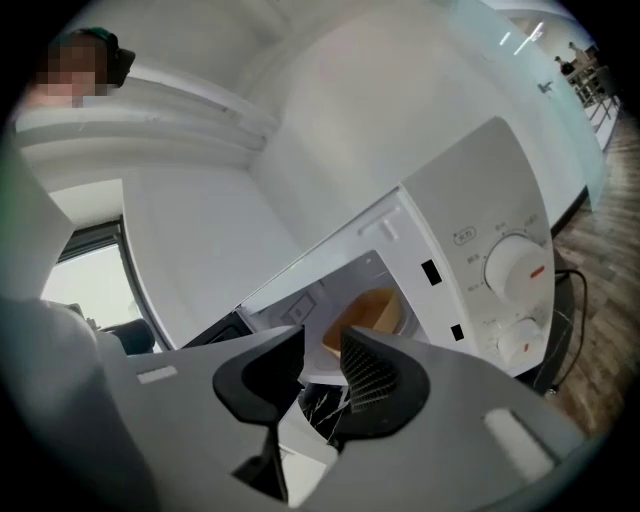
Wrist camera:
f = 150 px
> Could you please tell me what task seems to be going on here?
The gripper seems to be putting something into the open appliance or taking something out of it.
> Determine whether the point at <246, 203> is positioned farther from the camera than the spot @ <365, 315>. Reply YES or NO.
YES
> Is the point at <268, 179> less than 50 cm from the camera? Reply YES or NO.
NO
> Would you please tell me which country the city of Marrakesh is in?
Marrakesh is in Morocco.
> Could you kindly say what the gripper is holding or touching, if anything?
The gripper's jaws are apart and don't appear to be holding anything.
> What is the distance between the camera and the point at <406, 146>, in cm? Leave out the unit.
75.3
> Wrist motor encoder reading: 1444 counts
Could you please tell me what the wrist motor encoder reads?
The wrist motor encoder reads 1444 counts.
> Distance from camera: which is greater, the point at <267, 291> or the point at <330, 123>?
point at <330, 123>
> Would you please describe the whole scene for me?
A wrist or hand-held camera with a fisheye view looks past two dark gripper jaws at an open white microwave with two dials, and there is a tan, open-topped item inside it. The surroundings have white walls, with a wood-look floor to the right. A person wearing a cap, with a blurred face, appears at the upper left, and more people are far off at the upper right.
